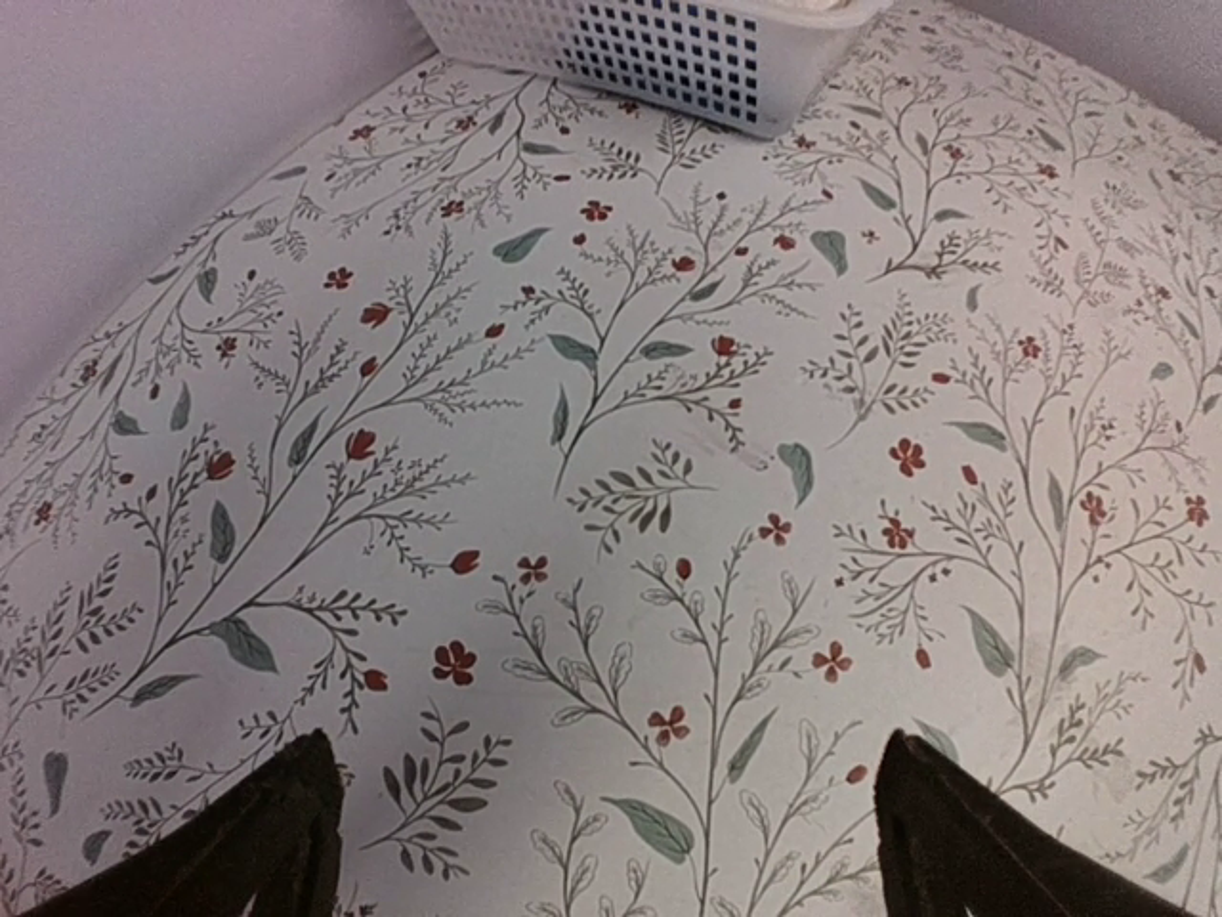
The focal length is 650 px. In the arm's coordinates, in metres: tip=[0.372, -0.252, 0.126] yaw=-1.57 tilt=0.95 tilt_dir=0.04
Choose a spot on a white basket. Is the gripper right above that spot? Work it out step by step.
White basket: at (739, 65)
Where the gripper would land: (627, 781)
Error right in the image: about 0.066 m
Error up in the image: about 0.320 m
Image right, in the arm's axes = (cos(yaw), sin(yaw)) = (cos(-1.57), sin(-1.57)) = (0.001, -1.000)
Image up, in the arm's axes = (-sin(yaw), cos(yaw)) = (1.000, 0.001)
Move = error right * image right + error up * image up = 0.066 * (0.001, -1.000) + 0.320 * (1.000, 0.001) = (0.320, -0.066) m
New position = tip + move = (0.372, -0.252) + (0.320, -0.066) = (0.692, -0.318) m
Length of the move = sqrt(0.320^2 + (-0.066)^2) = 0.327 m
Lined up (within 0.02 m)? 0.327 >= 0.02, so no
